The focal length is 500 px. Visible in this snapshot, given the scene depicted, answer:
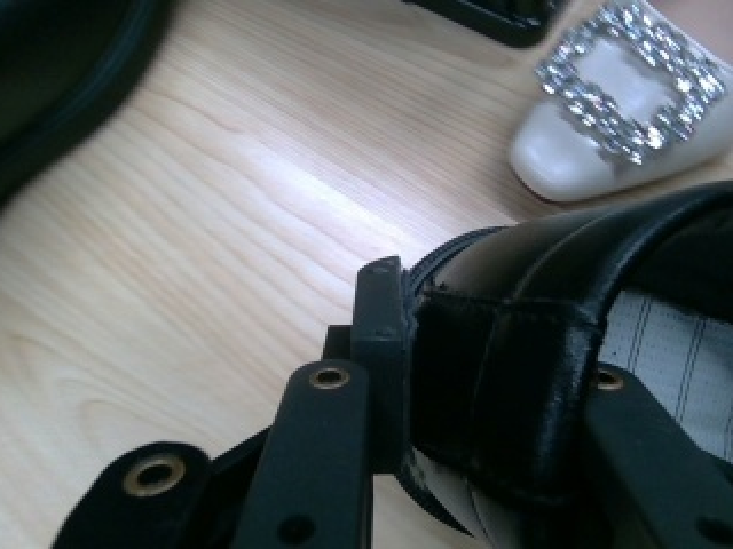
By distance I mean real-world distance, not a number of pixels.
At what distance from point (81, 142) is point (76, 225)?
0.142 ft

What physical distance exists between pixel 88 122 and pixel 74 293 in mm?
82

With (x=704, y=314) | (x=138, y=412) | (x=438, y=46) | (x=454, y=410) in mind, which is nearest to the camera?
(x=454, y=410)

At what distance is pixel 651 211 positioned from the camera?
7.3cm

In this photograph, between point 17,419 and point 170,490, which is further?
point 17,419

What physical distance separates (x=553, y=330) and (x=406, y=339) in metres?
0.024

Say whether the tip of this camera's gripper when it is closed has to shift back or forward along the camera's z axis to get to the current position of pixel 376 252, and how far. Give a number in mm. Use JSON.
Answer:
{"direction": "forward", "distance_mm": 93}

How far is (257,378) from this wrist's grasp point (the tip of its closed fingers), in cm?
10.7

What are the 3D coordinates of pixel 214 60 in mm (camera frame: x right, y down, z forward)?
(-74, -105, 247)

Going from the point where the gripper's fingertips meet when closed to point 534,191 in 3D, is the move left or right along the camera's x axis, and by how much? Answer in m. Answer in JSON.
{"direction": "right", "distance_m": 0.048}

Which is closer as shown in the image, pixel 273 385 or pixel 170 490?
pixel 170 490

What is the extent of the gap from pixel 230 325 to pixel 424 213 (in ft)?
0.300

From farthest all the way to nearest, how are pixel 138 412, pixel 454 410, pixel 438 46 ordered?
pixel 438 46 > pixel 138 412 > pixel 454 410

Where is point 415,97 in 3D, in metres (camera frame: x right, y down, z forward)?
(0.023, -0.080, 0.224)

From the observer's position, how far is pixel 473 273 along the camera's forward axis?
0.092 meters

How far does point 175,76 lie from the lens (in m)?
0.248

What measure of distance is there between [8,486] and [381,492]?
145mm

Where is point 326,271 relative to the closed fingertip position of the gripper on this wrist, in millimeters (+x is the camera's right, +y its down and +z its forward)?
(-31, -8, 93)

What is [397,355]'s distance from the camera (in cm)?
8.1

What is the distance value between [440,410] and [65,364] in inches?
7.30

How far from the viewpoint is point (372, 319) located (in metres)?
0.086

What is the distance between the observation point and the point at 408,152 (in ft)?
0.708

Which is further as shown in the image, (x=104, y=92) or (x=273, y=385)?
(x=104, y=92)

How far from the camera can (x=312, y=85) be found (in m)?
0.234

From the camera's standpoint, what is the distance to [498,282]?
0.275 ft

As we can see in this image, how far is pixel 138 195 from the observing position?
0.754 feet

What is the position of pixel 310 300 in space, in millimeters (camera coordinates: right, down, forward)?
(-22, 11, 202)
